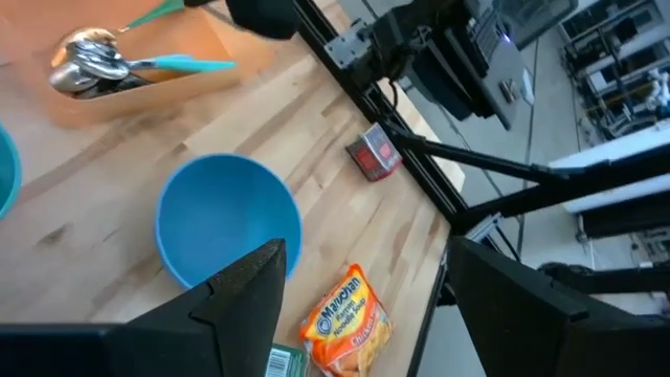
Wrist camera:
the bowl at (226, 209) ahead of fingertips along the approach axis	10 inches
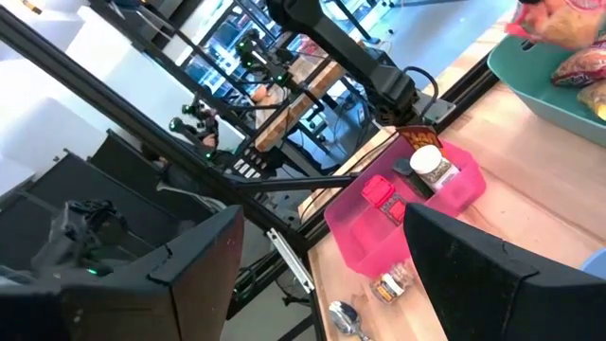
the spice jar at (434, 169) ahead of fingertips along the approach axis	12 inches
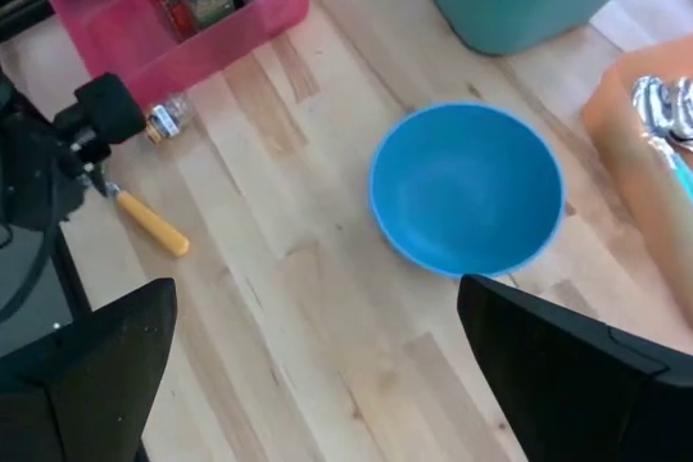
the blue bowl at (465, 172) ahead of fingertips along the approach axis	11 inches
